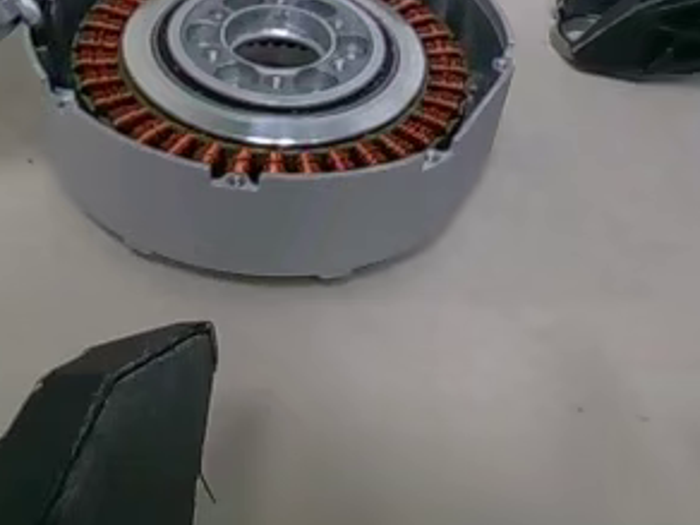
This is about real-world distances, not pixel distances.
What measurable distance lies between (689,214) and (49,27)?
12.6 cm

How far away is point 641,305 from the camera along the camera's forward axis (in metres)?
0.173

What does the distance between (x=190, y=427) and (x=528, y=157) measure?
11.7 centimetres

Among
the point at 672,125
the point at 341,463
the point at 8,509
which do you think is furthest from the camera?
the point at 672,125

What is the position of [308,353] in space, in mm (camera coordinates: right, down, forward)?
(-7, 15, 158)

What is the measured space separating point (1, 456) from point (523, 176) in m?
0.136

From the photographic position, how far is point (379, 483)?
0.475 ft

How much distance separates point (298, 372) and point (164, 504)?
68 millimetres

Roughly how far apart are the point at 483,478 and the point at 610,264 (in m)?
0.054

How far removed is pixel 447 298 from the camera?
16.9 cm

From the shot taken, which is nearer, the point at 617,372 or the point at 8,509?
the point at 8,509

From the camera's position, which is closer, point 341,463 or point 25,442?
point 25,442

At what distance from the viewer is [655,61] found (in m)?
0.209

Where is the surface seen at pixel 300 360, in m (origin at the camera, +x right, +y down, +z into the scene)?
(-0.008, 0.016, 0.157)

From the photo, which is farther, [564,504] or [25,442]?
[564,504]

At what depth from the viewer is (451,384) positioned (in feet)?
0.519

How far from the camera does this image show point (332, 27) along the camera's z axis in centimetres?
17.2

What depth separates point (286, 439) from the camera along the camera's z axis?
147 mm

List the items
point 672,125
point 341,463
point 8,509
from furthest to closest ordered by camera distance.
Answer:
point 672,125 > point 341,463 > point 8,509

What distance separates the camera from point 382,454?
0.148 m

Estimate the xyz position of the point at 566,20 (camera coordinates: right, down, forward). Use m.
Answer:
(0.051, -0.057, 0.216)

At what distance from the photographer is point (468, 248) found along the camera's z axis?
177 mm

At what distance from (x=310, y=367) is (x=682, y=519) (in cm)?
6.4
